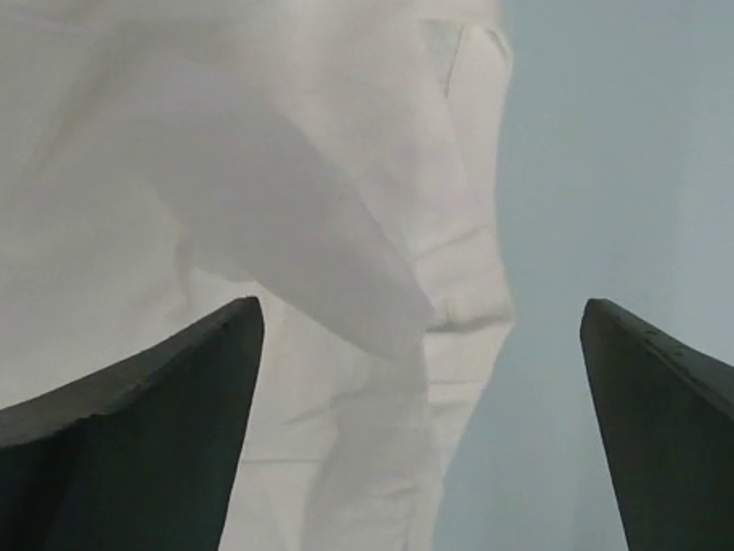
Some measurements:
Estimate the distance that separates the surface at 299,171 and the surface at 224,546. 15.4 cm
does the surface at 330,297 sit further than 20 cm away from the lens Yes
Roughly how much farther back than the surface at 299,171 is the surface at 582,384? 8.8 cm
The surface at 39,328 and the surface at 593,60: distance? 26.2 cm
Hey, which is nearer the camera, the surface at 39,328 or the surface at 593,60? The surface at 39,328
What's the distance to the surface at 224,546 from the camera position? 26.4 cm
